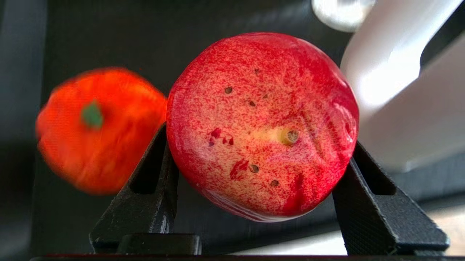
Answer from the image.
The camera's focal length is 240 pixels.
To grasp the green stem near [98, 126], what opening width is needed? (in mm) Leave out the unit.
12

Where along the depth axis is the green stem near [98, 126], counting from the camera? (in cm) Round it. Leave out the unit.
14

